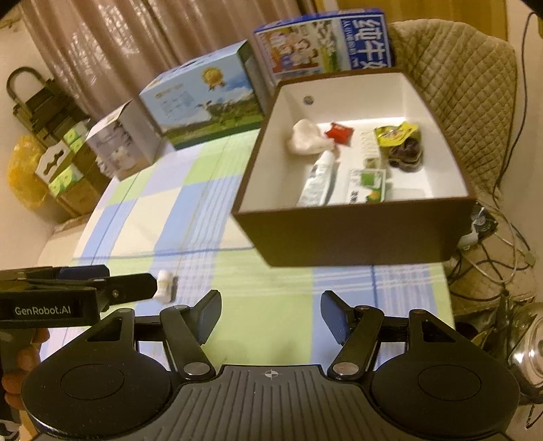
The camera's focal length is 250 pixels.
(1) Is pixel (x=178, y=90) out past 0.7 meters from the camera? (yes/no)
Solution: no
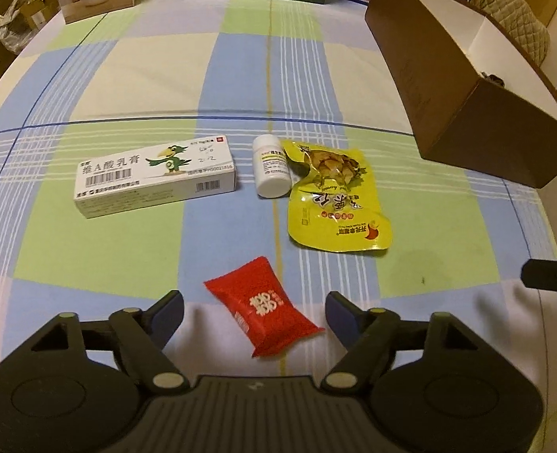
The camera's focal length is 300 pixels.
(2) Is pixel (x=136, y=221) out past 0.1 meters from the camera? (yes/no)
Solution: yes
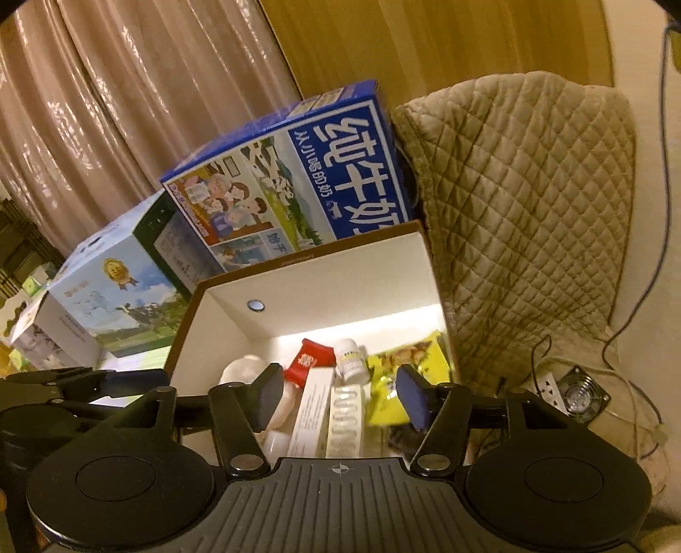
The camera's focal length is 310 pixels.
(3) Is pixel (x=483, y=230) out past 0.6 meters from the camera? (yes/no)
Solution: no
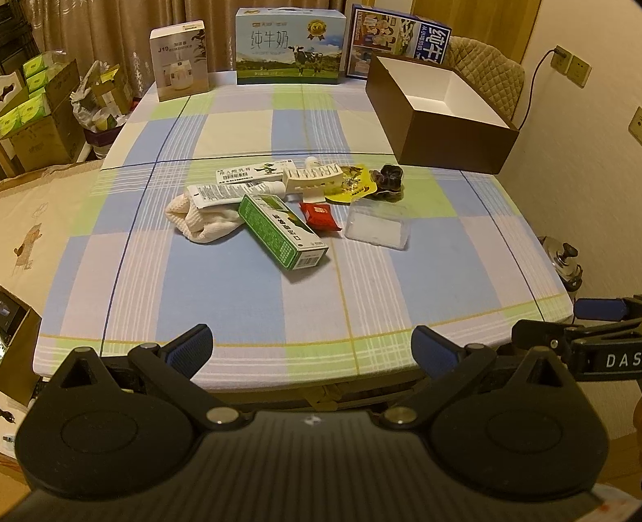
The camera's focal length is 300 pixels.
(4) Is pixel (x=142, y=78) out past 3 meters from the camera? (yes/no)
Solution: no
